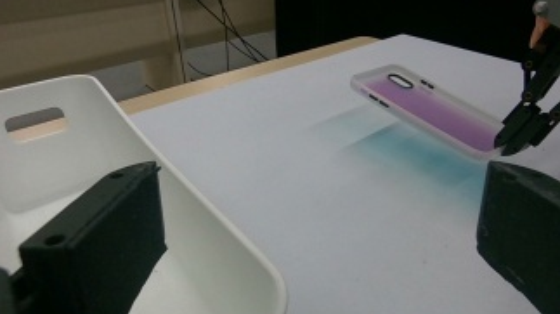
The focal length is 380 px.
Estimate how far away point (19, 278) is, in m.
0.061
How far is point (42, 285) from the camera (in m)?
0.061
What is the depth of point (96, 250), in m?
0.067
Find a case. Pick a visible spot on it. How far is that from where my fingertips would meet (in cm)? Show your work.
Where the fingertips would meet: at (321, 177), depth: about 11.4 cm
Case: at (430, 106), depth: about 34.9 cm
Forward = object depth - fingertip depth = 34.9 - 11.4 = 23.5 cm
Right of the fingertips: about 12.1 cm
Down from the fingertips: about -5.0 cm
Straight-line distance = sqrt(forward^2 + right^2 + down^2) = sqrt(23.5^2 + 12.1^2 + (-5.0)^2) = 26.9 cm
